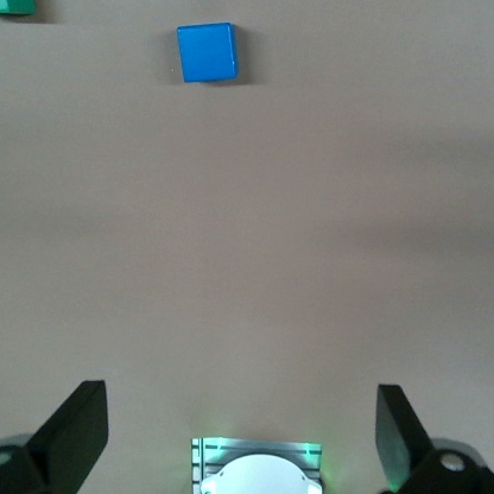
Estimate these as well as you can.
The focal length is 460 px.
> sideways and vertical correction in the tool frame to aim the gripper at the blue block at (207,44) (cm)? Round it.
left: 5 cm, up: 20 cm
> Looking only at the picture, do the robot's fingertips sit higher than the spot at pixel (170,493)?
yes
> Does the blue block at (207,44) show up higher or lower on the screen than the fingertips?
higher
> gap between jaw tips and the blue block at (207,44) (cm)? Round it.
35 cm
